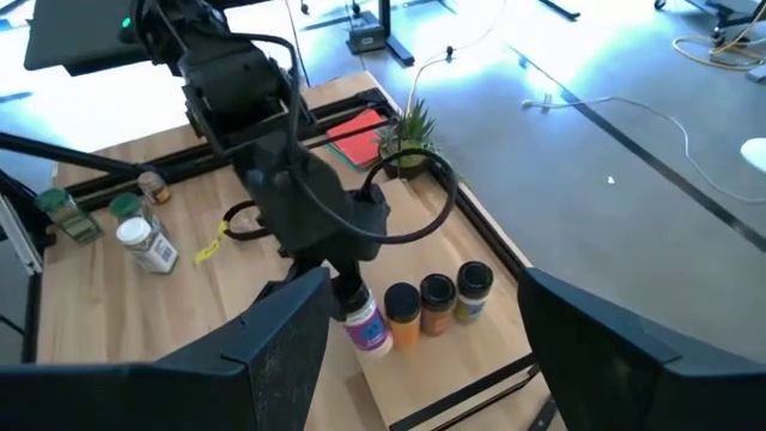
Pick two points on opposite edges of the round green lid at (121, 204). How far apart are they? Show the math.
Real size ≈ 4.9 cm
Endpoints: (109, 204), (139, 204)
Apparent size = 139 - 109 = 30 px
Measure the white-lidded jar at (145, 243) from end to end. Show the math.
Real size ≈ 11.1 cm
Endpoints: (123, 221), (171, 269)
Apparent size = sqrt((171 - 123)^2 + (269 - 221)^2) = 68 px
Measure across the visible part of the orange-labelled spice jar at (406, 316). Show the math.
Real size ≈ 3.8 cm
Endpoints: (387, 316), (419, 316)
Apparent size = 419 - 387 = 32 px
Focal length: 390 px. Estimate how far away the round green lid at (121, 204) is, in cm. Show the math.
Distance = focal length * real size / apparent size = 390 * 4.9 / 30 = 63.7 cm
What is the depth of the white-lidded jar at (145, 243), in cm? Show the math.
Distance = focal length * real size / apparent size = 390 * 11.1 / 68 = 63.7 cm
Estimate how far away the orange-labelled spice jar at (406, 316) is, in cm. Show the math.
Distance = focal length * real size / apparent size = 390 * 3.8 / 32 = 46.3 cm
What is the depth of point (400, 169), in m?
0.743
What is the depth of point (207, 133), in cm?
28.8
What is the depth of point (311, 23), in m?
2.963
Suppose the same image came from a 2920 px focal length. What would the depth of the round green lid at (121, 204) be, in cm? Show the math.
Distance = focal length * real size / apparent size = 2920 * 4.9 / 30 = 476.9 cm
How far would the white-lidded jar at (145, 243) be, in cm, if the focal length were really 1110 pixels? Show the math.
Distance = focal length * real size / apparent size = 1110 * 11.1 / 68 = 181.2 cm
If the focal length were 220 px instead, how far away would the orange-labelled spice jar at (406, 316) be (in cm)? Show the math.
Distance = focal length * real size / apparent size = 220 * 3.8 / 32 = 26.1 cm
